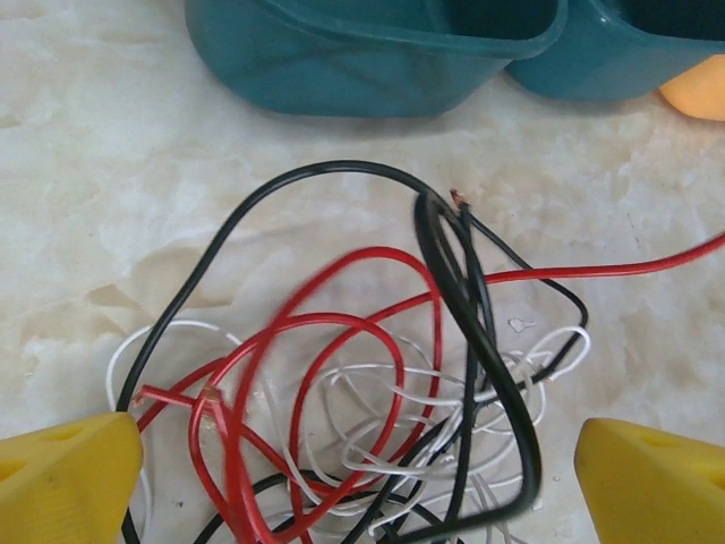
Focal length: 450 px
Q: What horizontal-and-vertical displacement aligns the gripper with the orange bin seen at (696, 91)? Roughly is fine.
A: right by 238 mm; up by 52 mm
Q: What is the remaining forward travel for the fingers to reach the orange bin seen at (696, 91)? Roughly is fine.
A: 269 mm
